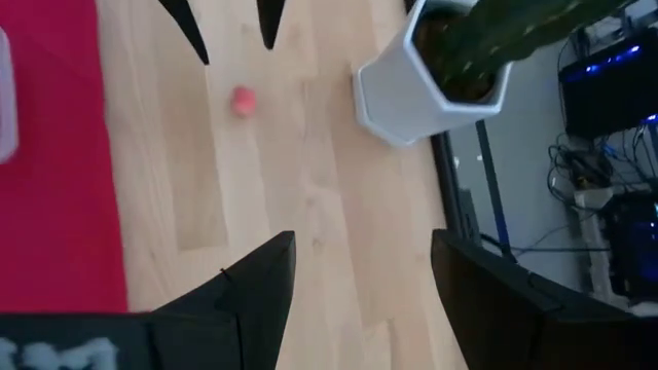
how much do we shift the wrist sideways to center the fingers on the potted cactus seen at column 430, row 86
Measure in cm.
8.4cm to the right
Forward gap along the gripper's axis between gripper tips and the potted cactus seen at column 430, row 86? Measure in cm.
23.3cm
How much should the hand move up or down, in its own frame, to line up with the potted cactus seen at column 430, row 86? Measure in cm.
3.4cm up
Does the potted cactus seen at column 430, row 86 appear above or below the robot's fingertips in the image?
above
